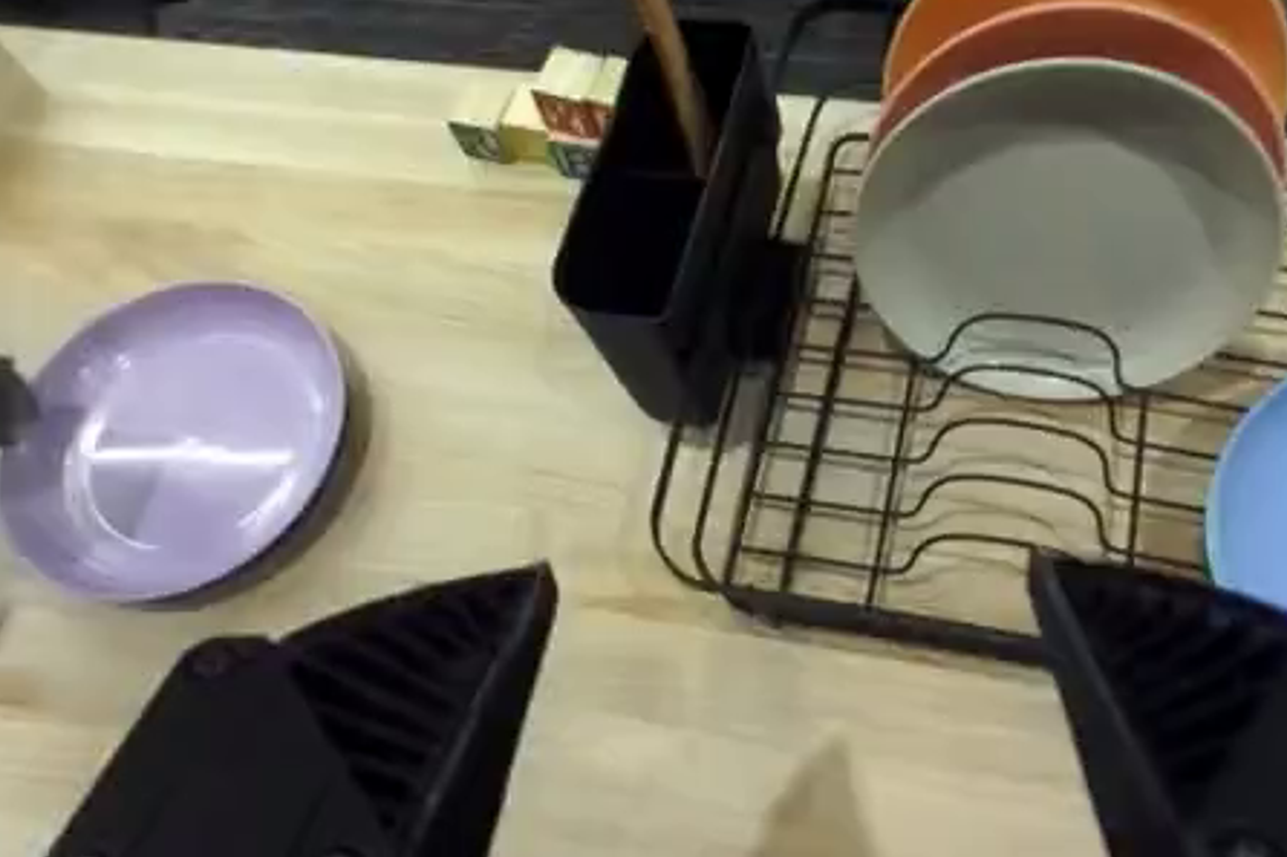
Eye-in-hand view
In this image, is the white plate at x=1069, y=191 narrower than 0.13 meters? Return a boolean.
false

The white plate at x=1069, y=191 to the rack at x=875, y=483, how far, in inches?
6.2 inches

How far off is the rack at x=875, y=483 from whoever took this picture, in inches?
19.9 inches

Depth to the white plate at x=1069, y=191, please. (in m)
0.443 meters

